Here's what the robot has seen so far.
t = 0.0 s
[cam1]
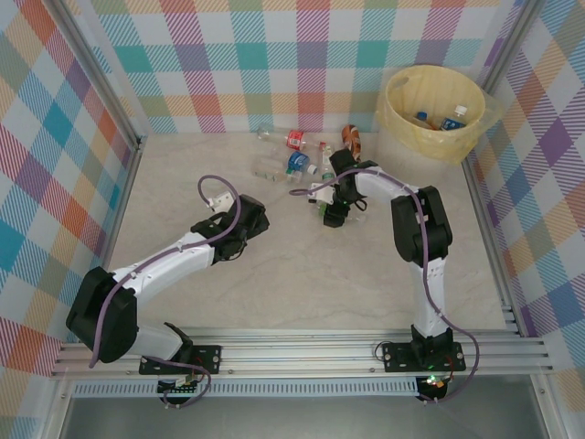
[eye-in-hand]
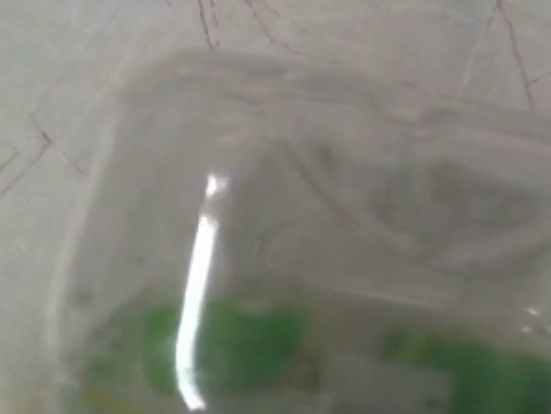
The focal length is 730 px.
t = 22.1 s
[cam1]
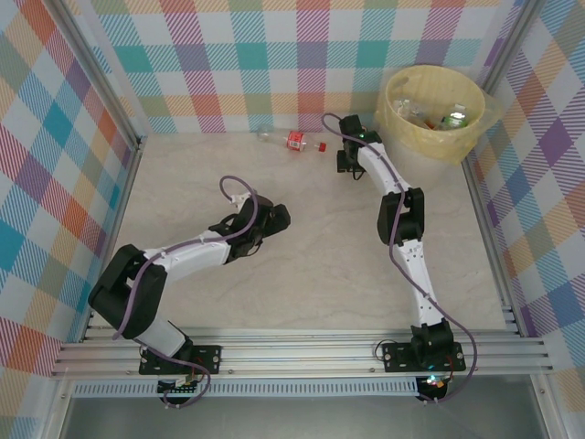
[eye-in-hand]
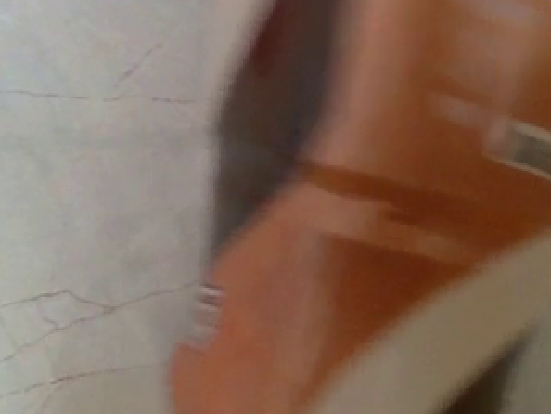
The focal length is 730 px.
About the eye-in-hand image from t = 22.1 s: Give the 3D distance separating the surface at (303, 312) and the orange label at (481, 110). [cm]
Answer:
Approximately 2.5 cm.
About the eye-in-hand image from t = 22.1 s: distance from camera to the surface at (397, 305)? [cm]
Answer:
Approximately 6.8 cm.
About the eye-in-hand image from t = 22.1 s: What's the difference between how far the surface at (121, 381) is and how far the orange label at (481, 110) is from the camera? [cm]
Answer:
3.4 cm.
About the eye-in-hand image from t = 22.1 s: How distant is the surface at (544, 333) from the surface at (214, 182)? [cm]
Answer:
roughly 5.1 cm
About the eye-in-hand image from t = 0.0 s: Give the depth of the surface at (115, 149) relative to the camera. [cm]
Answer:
I'd say 9.3 cm.
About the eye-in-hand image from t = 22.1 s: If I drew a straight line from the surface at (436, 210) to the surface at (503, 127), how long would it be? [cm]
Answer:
Looks like 1.0 cm.
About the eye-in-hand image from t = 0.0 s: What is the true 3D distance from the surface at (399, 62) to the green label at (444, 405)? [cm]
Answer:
It's about 4.4 cm.
